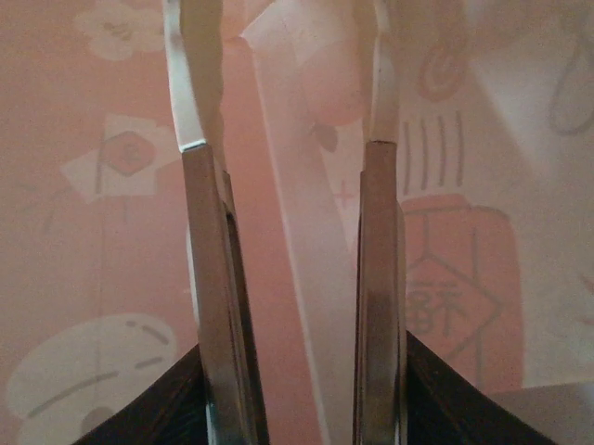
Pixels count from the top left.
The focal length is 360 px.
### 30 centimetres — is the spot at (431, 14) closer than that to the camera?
Yep

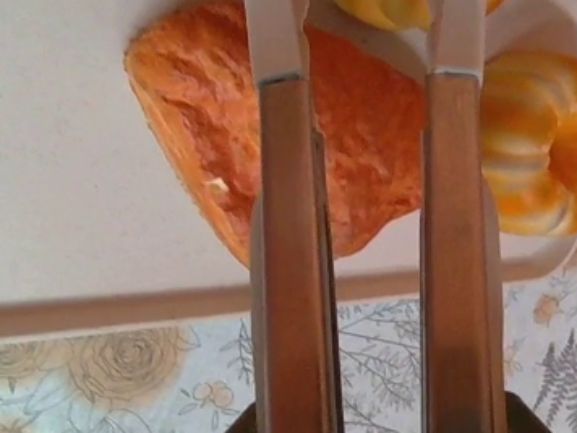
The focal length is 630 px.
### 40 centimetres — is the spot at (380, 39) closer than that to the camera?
Yep

